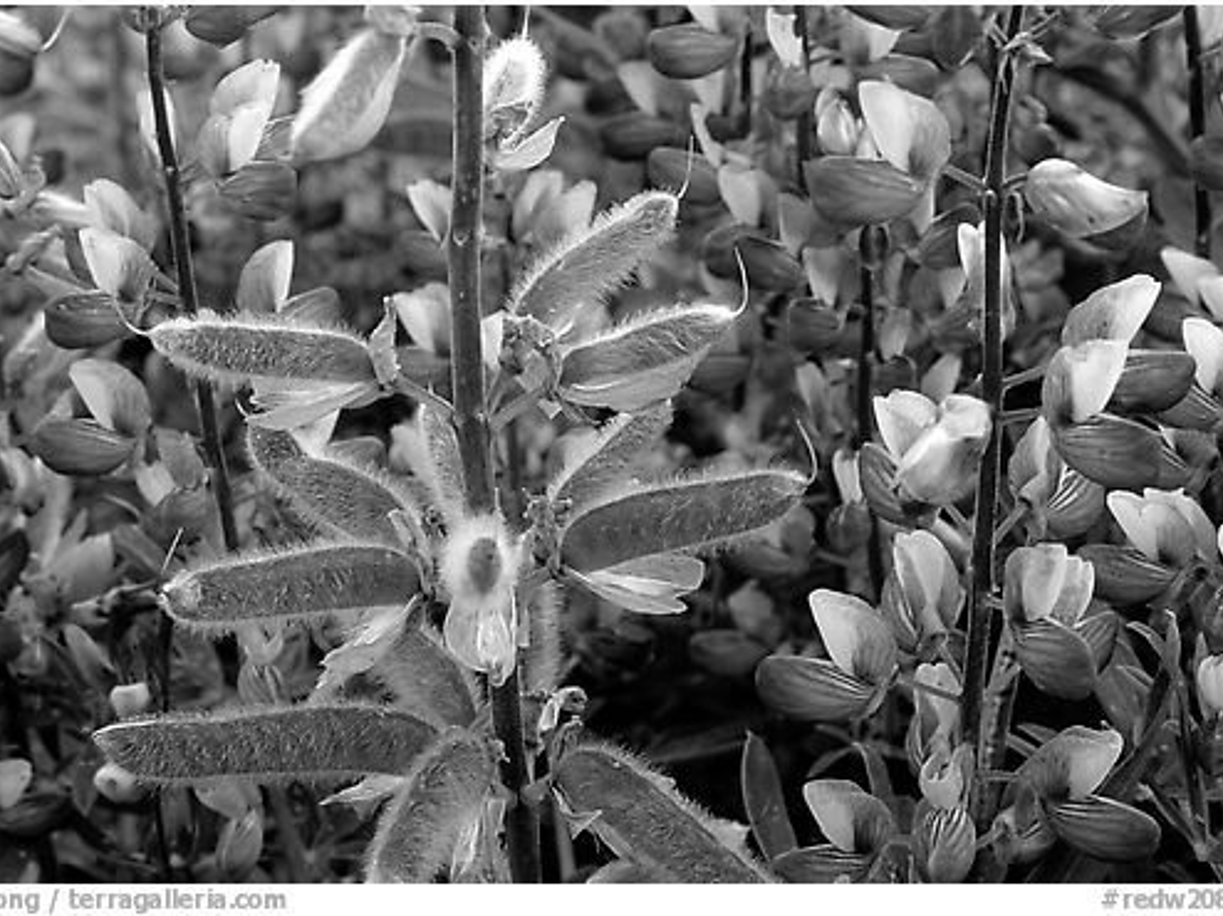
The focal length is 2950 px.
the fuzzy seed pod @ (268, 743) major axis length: 1.6 in
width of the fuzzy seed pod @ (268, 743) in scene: 0.3 in
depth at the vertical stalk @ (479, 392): 13.8 in
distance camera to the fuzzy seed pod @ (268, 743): 14.3 in
